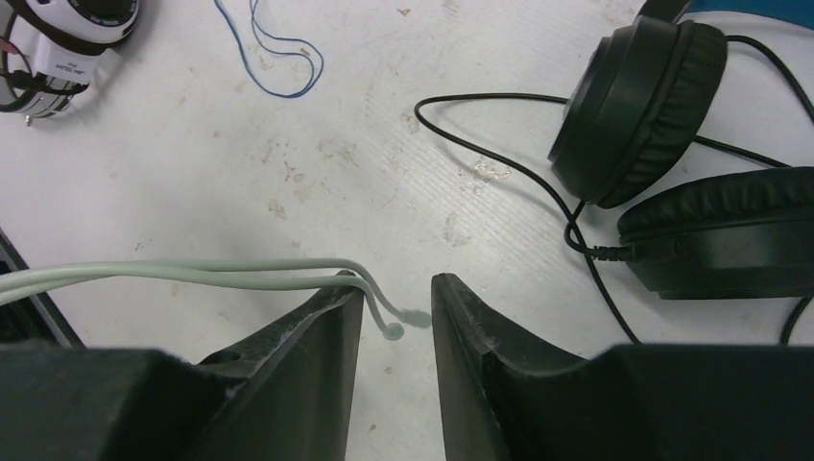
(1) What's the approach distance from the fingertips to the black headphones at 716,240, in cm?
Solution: 2.7 cm
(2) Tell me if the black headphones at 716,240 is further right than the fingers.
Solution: yes
